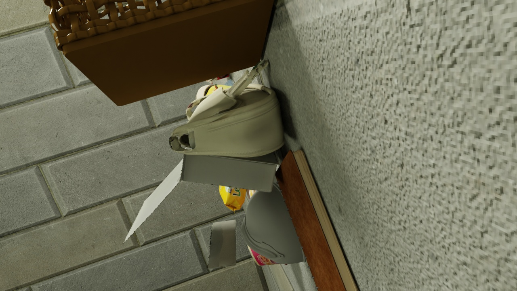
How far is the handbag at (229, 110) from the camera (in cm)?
63.8
